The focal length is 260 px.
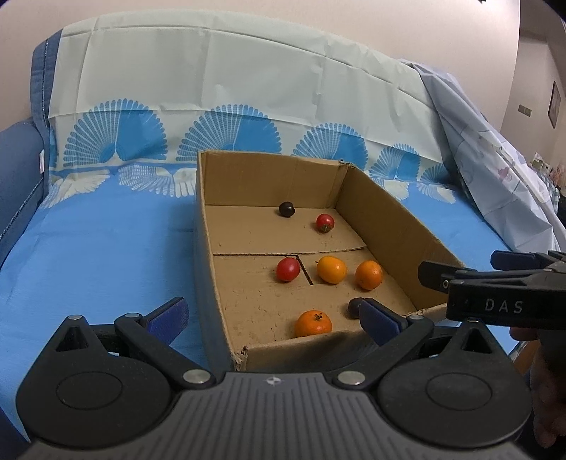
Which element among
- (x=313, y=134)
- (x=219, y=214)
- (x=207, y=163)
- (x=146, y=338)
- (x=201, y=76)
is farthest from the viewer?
(x=313, y=134)

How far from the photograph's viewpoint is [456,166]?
95.4 centimetres

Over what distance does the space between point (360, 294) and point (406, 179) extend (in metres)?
0.748

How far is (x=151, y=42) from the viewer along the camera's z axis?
1.470 ft

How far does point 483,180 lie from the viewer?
780 millimetres

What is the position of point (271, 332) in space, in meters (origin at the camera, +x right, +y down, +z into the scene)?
(-0.005, 0.105, 0.279)

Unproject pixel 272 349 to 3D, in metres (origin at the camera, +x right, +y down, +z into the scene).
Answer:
(-0.002, 0.063, 0.138)

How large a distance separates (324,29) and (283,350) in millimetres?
962

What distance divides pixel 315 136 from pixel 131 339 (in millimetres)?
738

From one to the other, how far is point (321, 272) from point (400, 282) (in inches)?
5.25

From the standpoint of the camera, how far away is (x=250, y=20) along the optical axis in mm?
512

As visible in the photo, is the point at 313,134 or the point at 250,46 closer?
the point at 250,46

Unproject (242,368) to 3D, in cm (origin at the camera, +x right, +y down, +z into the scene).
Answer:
(-1.9, 7.5, 13.6)

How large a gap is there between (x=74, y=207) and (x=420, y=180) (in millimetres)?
1144

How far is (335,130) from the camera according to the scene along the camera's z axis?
72.7 centimetres

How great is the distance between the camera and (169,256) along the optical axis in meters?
0.385

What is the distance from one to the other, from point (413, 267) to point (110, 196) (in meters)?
0.568

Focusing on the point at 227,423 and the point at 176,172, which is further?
the point at 176,172

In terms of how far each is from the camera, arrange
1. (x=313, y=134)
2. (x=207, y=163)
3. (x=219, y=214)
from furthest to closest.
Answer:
(x=313, y=134)
(x=219, y=214)
(x=207, y=163)

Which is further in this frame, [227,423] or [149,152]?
[149,152]

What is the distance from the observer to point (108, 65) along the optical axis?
1.404ft

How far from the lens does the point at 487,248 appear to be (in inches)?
23.73

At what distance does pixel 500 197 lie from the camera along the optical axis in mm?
699
